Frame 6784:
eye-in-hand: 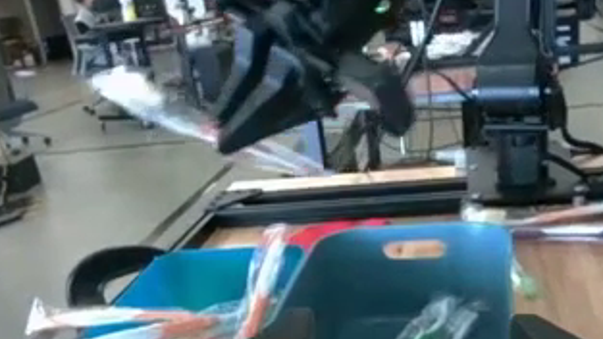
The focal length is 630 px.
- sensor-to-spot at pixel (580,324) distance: 435 mm
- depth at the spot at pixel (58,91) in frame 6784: 5669 mm
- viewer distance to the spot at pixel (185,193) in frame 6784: 4037 mm
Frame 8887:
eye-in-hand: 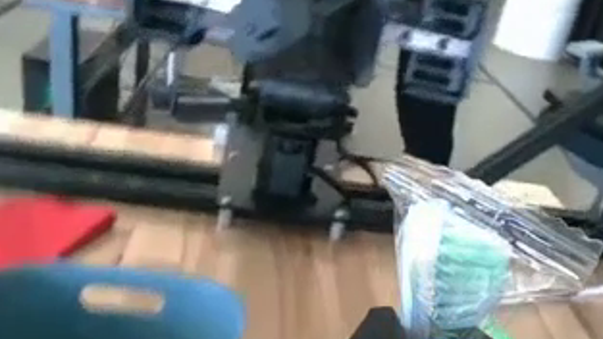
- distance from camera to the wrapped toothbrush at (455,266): 93 mm
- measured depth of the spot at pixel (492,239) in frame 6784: 455 mm
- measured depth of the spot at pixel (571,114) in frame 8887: 586 mm
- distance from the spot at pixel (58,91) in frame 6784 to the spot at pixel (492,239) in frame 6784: 5707 mm
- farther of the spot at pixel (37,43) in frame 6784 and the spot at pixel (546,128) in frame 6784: the spot at pixel (37,43) in frame 6784
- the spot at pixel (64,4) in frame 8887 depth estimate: 1554 mm
